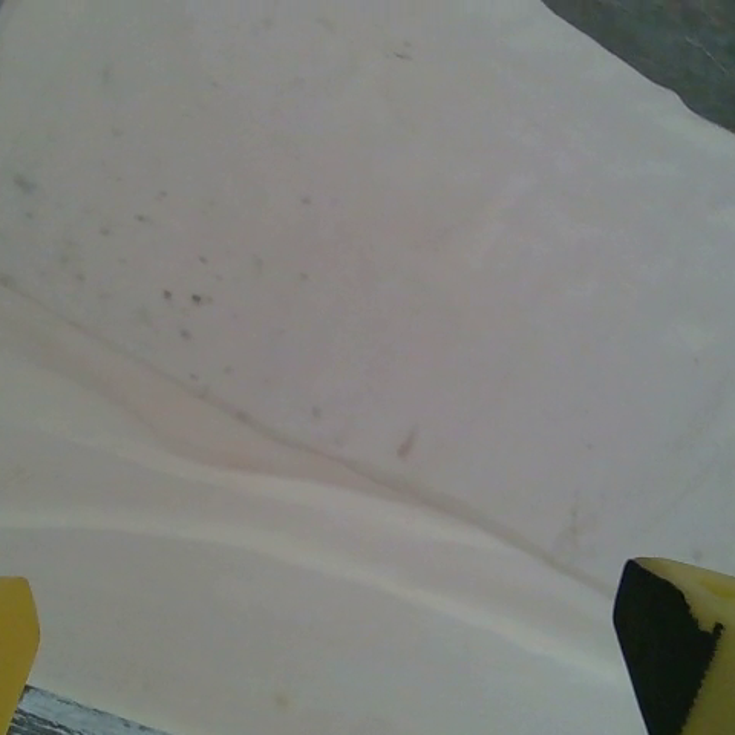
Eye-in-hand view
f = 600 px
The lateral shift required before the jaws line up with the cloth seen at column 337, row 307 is 0.2 inches right.
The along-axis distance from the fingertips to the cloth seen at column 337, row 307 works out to 6.5 inches.
